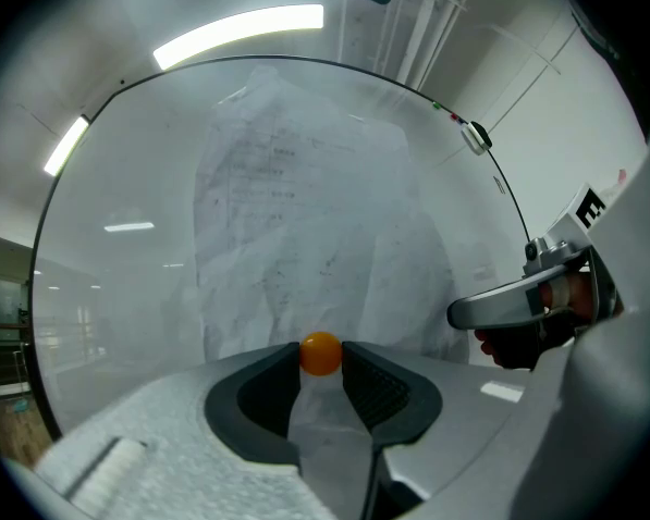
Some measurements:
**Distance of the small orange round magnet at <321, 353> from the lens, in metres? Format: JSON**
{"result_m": 0.105}

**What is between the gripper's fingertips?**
A small round orange object.

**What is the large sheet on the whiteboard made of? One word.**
Paper

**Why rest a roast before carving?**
Resting lets the juices settle back into the meat, so it stays moist when sliced.

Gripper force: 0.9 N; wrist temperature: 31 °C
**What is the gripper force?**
The gripper force is 0.9 N.

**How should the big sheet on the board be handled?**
Gently, so it doesn't tear.

